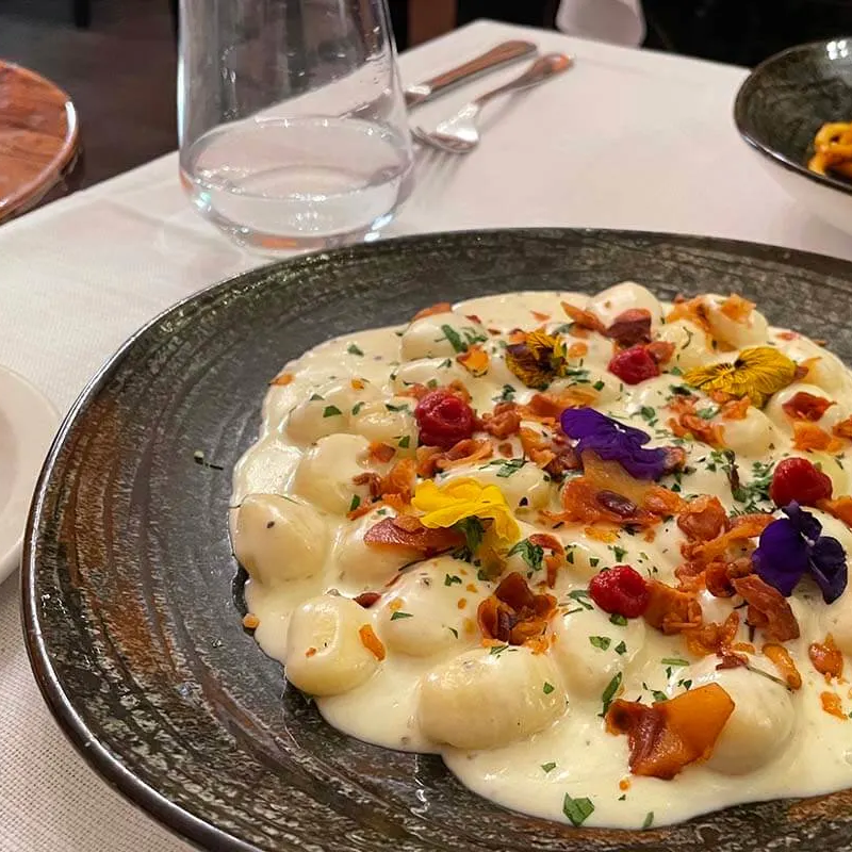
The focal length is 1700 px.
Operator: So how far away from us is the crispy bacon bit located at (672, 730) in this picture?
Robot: 42.8 cm.
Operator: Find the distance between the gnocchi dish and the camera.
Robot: 48.0 cm.
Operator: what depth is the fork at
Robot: 81.2 cm.
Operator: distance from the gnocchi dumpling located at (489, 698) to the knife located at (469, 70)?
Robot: 50.8 cm.
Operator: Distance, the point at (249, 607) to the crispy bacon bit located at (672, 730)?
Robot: 12.3 cm.
